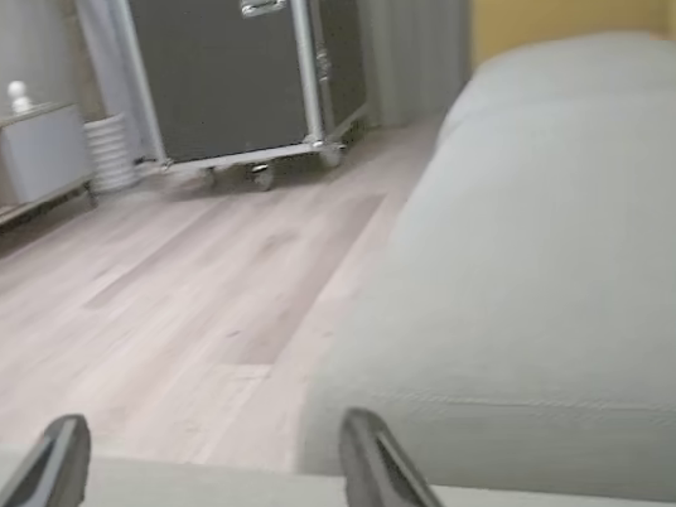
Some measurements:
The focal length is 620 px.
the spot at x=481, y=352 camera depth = 0.506 m
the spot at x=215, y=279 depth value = 1.787 m
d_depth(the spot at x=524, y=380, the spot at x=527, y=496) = 0.137 m
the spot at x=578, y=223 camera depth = 0.691 m
